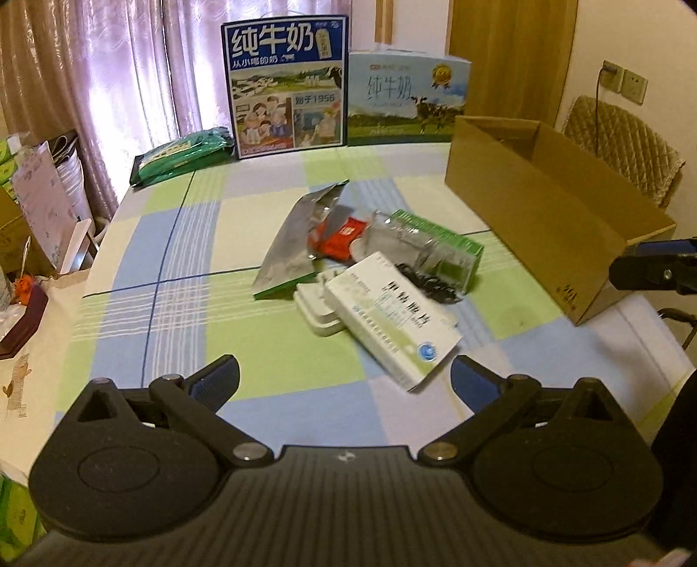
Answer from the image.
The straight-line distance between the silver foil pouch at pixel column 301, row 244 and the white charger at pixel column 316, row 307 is 0.068 m.
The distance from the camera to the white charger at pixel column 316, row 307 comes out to 0.308 m.
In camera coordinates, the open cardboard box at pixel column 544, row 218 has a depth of 0.334 m.
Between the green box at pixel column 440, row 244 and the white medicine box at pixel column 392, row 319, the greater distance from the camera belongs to the green box.
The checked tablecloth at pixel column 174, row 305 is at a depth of 0.338 m.
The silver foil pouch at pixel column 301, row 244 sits 0.329 m from the camera.
